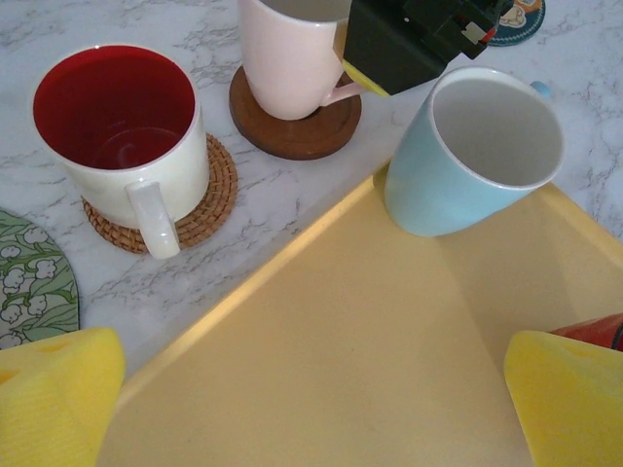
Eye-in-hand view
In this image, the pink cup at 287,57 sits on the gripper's left.
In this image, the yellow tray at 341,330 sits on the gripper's right.
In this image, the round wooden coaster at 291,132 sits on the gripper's left.
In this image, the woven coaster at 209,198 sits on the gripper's left.
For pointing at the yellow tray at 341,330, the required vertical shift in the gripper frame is down.
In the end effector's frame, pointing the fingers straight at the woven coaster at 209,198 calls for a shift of 8 centimetres to the left and 4 centimetres down.
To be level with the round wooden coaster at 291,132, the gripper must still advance 23 centimetres.
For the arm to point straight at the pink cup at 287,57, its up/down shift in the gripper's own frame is 5 centimetres up.
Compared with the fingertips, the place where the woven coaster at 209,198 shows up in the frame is higher.
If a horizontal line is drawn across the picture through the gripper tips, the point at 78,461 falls below it.
